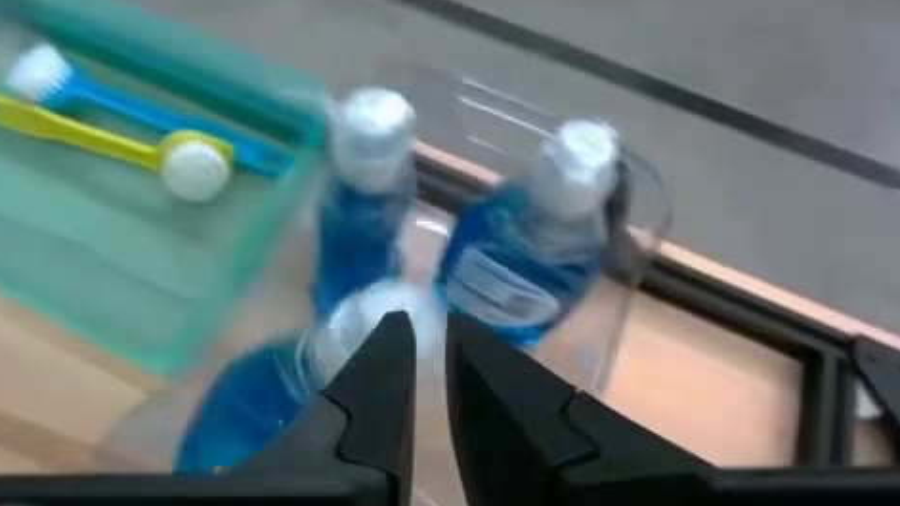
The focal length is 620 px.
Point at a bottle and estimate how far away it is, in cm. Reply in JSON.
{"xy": [371, 188], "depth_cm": 24.8}
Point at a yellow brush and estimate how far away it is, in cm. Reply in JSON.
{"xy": [188, 157], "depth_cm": 36.6}
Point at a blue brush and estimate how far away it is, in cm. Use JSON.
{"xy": [48, 81], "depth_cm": 39.3}
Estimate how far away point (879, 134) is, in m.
1.60
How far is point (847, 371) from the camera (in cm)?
35.6
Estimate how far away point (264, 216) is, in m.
0.39
